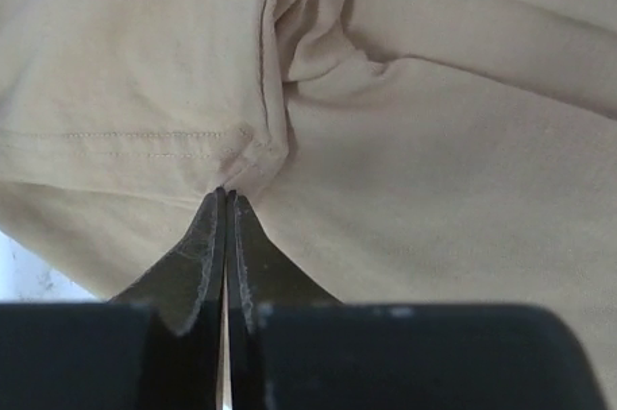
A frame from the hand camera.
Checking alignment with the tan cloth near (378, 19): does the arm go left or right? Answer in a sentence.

The lateral correction needed for the tan cloth is to the right.

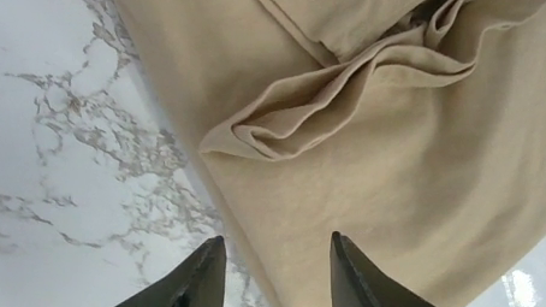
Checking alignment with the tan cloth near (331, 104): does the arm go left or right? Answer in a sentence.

The lateral correction needed for the tan cloth is to the right.

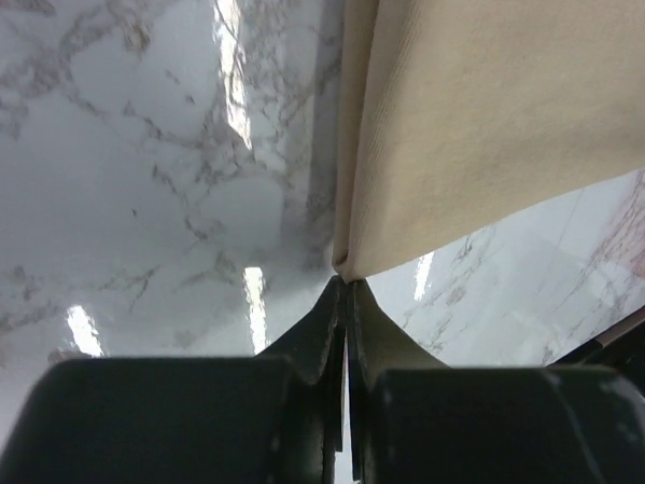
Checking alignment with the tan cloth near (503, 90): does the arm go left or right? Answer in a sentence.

The lateral correction needed for the tan cloth is to the right.

